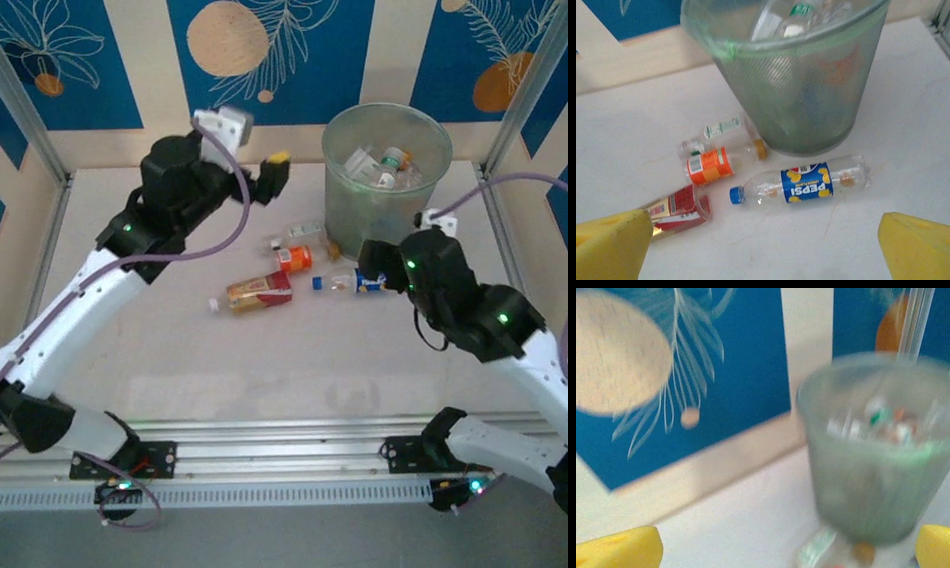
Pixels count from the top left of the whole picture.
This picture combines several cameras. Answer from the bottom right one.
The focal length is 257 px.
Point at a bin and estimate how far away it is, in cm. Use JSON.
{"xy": [892, 450], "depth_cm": 28.3}
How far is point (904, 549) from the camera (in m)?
0.473
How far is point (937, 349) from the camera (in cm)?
67.2
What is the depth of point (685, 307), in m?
0.392
